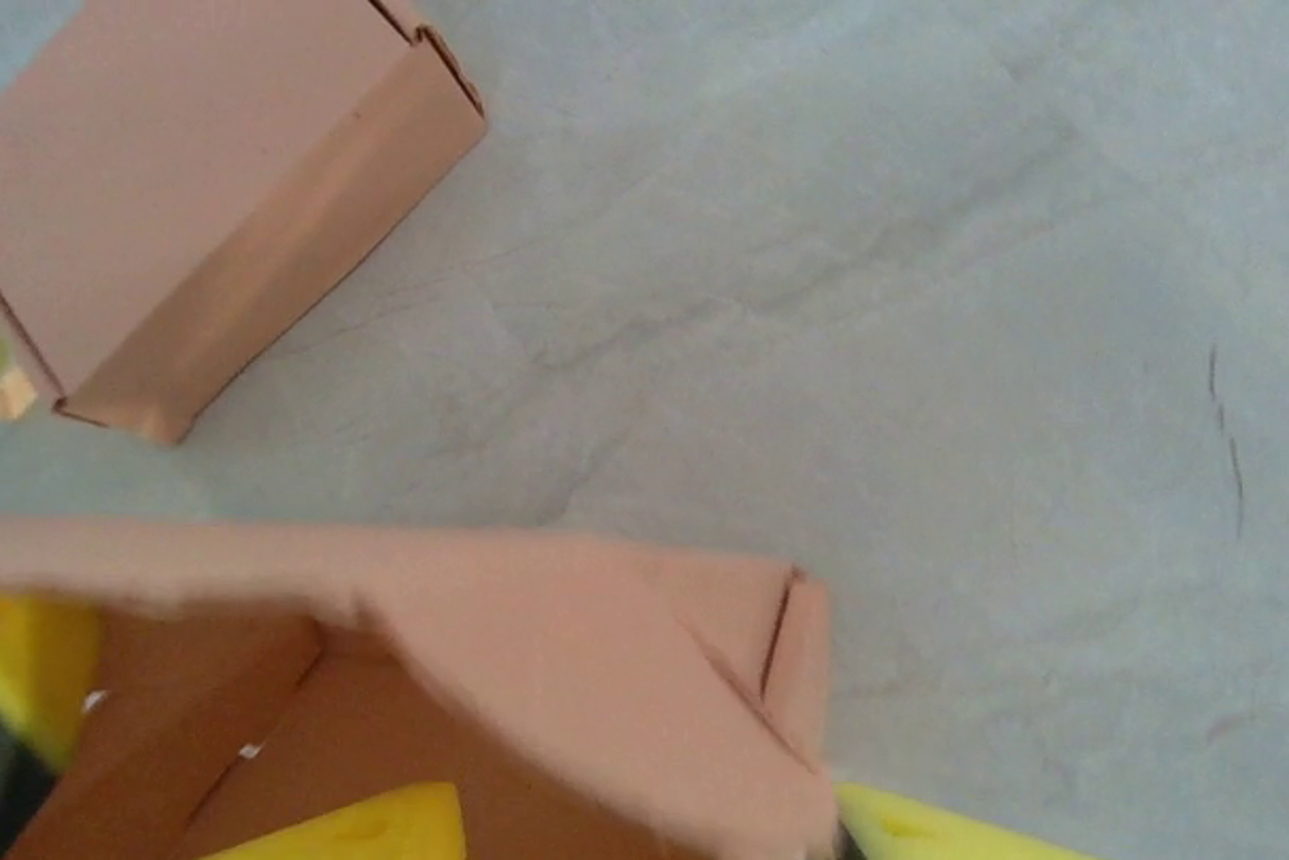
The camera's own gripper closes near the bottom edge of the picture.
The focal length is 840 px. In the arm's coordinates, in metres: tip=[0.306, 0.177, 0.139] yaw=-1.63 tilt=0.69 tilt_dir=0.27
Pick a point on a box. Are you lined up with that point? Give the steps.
Box: at (187, 170)
Where the gripper would land if lowered vertically: (756, 738)
Error right in the picture ≈ -0.150 m
Error up in the picture ≈ 0.157 m
Picture right, in the arm's axes = (cos(yaw), sin(yaw)) = (cos(-1.63), sin(-1.63)) = (-0.059, -0.998)
Picture up, in the arm's axes = (-sin(yaw), cos(yaw)) = (0.998, -0.059)
Move = error right × picture right + error up × picture up = -0.150 × (-0.059, -0.998) + 0.157 × (0.998, -0.059) = (0.166, 0.140) m
Goal = tip + move = (0.306, 0.177) + (0.166, 0.140) = (0.472, 0.317) m
Length of the move = √(0.166² + 0.140²) = 0.217 m
Lined up (within 0.02 m)? 0.217 ≥ 0.02, so no
